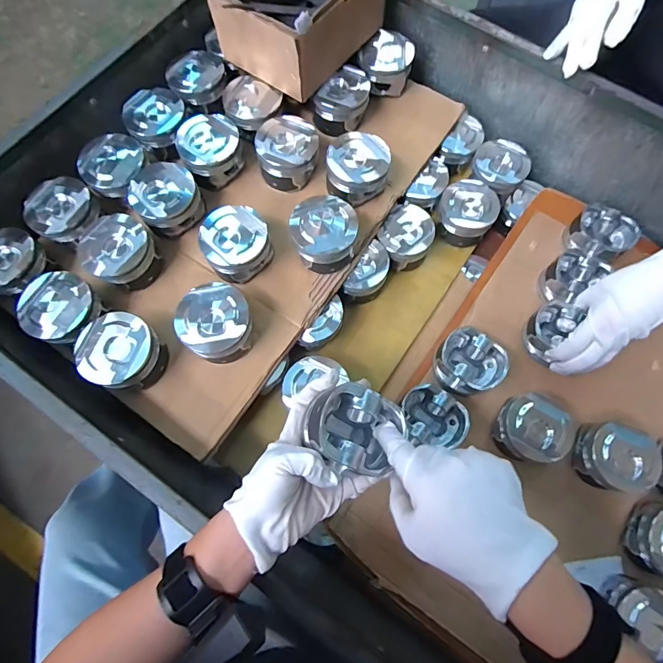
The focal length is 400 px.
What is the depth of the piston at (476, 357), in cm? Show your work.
Edge pixels: (433, 362), (509, 362)
True span ≈ 10.4 cm
Span in pixels = 509 - 433 = 76 px
Depth = focal length · true span / span in pixels = 400 · 10.4 / 76 = 54.7 cm
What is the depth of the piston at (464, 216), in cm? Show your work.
Edge pixels: (467, 179), (467, 246)
True span ≈ 10.2 cm
Span in pixels = 246 - 179 = 67 px
Depth = focal length · true span / span in pixels = 400 · 10.2 / 67 = 60.9 cm
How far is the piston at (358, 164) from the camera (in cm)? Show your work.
Edge pixels: (356, 131), (356, 206)
True span ≈ 10.4 cm
Span in pixels = 206 - 131 = 75 px
Depth = focal length · true span / span in pixels = 400 · 10.4 / 75 = 55.5 cm
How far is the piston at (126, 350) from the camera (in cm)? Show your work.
Edge pixels: (72, 352), (168, 352)
True span ≈ 11.2 cm
Span in pixels = 168 - 72 = 96 px
Depth = focal length · true span / span in pixels = 400 · 11.2 / 96 = 46.7 cm
